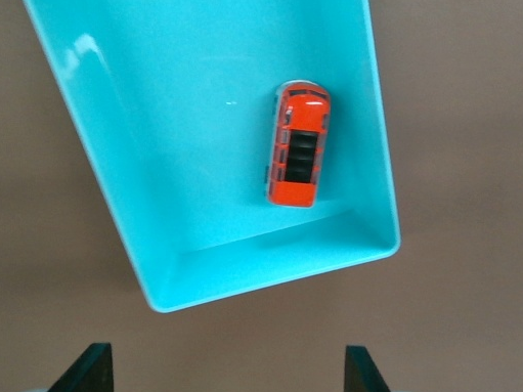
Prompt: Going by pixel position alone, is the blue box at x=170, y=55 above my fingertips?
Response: Yes

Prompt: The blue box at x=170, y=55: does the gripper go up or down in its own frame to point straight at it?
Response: Up

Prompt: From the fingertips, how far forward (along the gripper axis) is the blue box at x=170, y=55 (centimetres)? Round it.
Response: 25 centimetres

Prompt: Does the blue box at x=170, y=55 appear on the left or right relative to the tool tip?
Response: Left

